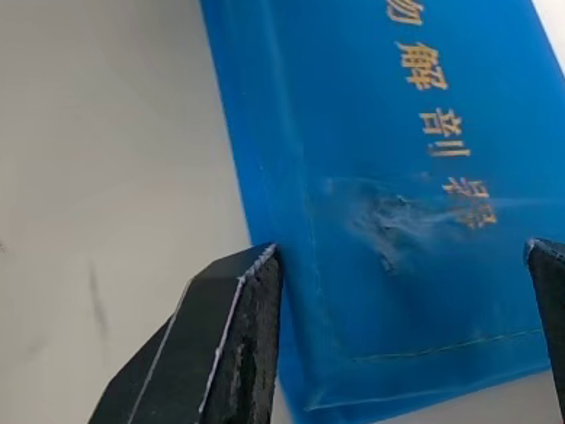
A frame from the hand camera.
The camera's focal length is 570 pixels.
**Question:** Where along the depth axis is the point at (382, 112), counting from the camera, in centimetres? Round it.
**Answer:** 11

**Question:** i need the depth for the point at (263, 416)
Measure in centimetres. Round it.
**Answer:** 8

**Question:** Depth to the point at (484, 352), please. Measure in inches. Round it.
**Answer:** 4

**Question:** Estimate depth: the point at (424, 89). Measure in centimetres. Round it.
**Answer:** 12

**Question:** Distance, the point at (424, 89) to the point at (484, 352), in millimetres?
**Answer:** 55

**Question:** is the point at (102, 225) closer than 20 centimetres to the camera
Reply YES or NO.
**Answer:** YES

